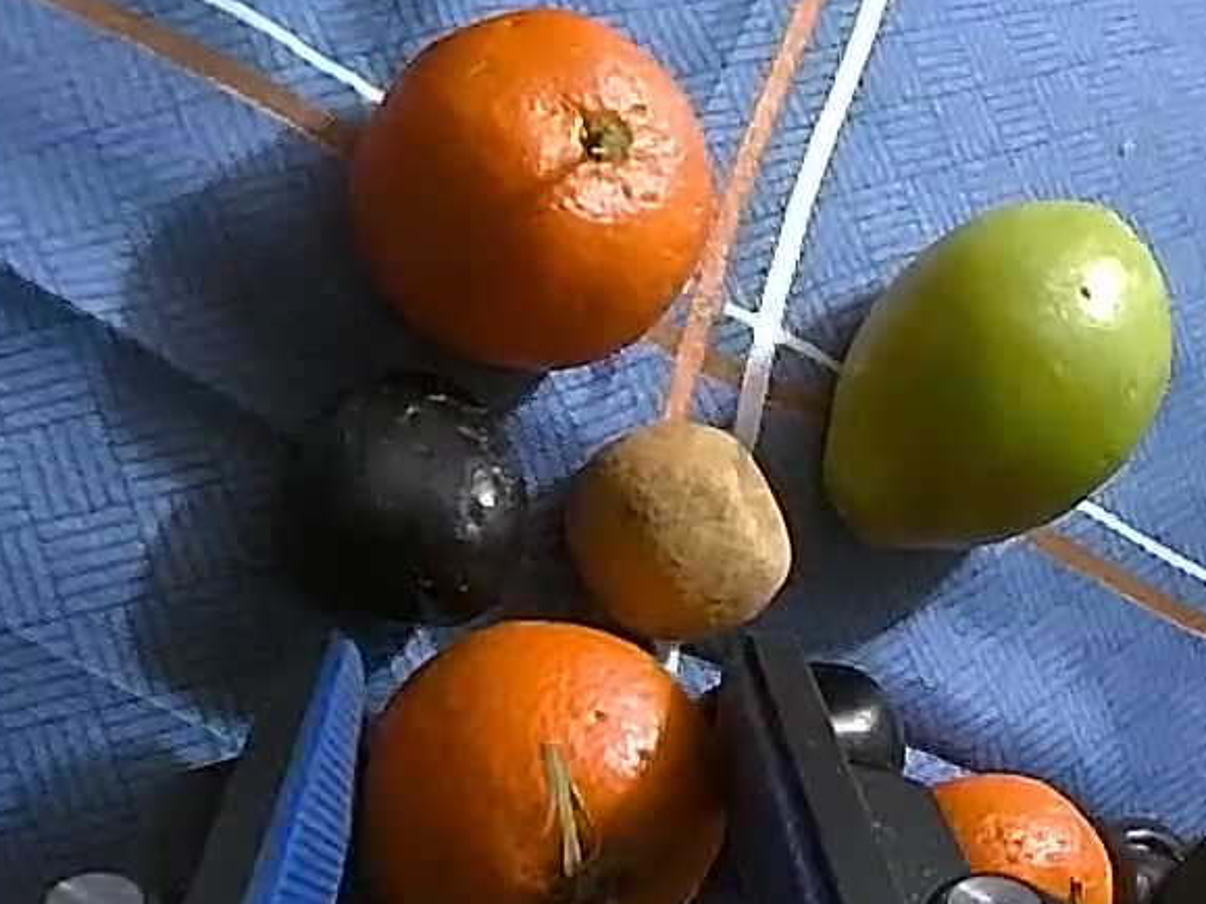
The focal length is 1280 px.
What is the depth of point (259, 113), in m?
0.148
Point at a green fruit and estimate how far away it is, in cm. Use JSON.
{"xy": [996, 373], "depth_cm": 14.1}
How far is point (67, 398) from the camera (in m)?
0.135
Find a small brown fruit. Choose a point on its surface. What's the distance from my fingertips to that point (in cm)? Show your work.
Where the fingertips would meet: at (522, 658), depth ≈ 13.1 cm
Small brown fruit: at (677, 534), depth ≈ 13.6 cm
Forward = object depth - fingertip depth = 13.6 - 13.1 = 0.5 cm
Right of the fingertips ≈ 1.7 cm
Down from the fingertips ≈ -1.2 cm
Total distance = sqrt(forward^2 + right^2 + down^2) = sqrt(0.5^2 + 1.7^2 + (-1.2)^2) = 2.1 cm
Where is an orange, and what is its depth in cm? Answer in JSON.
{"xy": [542, 794], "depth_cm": 11.0}
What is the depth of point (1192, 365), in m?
0.189
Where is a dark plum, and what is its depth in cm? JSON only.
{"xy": [407, 503], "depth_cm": 12.8}
